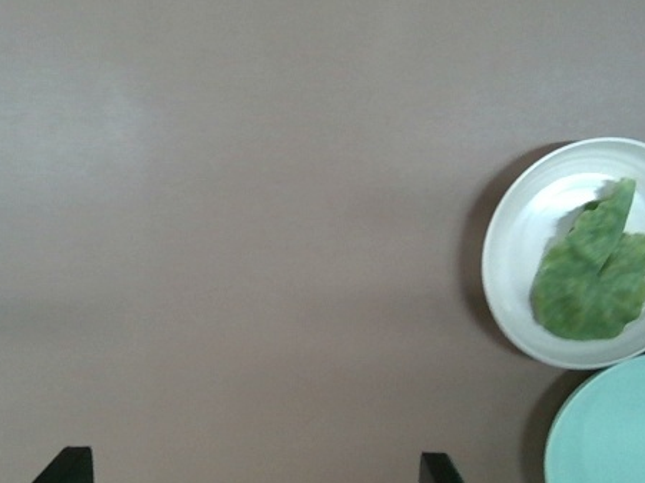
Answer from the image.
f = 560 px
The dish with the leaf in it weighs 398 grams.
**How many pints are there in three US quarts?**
There are six pints in three US quarts.

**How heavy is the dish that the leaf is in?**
It weighs 398 grams.

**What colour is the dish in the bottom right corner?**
Pale turquoise green.

**In this picture, how far from the camera is the spot at (209, 293)? Don't use digits.**
Nineteen inches.

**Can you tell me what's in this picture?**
A white dish holding a green lettuce-like leaf sits beside a turquoise dish on a plain greyish-brown surface, with two dark gripper tips at the bottom edge.

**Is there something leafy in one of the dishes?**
Yes, there is.

